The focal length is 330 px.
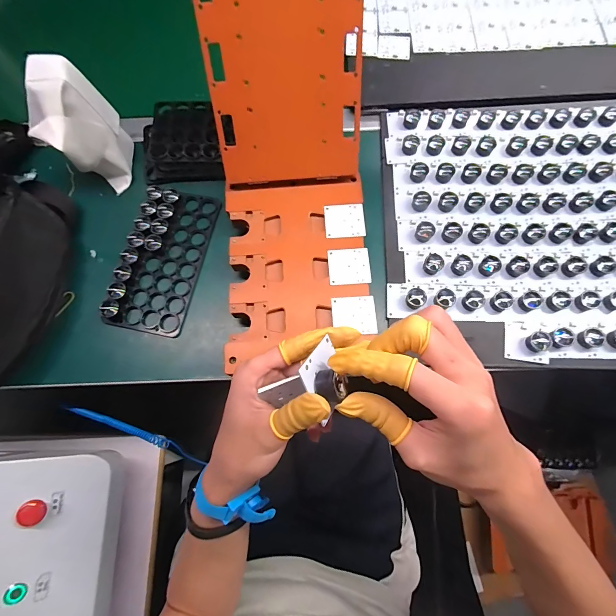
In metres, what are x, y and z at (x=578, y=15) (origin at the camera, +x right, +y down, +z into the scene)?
(0.413, -0.444, 0.534)

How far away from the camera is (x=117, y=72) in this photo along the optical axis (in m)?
0.909

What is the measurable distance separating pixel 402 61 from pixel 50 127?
483 mm

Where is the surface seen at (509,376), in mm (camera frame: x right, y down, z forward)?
(580, 203, 958)

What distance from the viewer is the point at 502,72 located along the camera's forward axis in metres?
0.495

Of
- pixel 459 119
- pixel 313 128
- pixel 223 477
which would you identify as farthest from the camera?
pixel 459 119

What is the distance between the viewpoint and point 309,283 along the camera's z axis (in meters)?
0.388

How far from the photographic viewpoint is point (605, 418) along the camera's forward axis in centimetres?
81.1

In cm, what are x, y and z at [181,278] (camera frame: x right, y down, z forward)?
(-16.2, -3.6, 42.5)

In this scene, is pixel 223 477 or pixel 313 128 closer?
pixel 223 477

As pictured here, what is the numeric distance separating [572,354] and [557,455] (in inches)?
25.41

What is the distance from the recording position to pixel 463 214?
17.26 inches

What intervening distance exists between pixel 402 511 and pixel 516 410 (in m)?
0.621

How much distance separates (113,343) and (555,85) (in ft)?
2.262

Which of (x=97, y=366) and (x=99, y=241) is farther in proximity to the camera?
(x=99, y=241)

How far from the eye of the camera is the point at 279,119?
38.1cm

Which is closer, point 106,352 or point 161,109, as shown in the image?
point 106,352

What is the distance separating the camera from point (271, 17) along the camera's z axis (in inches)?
13.39

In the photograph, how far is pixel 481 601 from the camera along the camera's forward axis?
2.433 ft

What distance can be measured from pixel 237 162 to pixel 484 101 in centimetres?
35.9

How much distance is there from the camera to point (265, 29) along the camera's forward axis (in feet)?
1.128

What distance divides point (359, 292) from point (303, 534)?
0.356 metres

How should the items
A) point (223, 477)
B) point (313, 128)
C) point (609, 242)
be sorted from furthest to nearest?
1. point (609, 242)
2. point (313, 128)
3. point (223, 477)
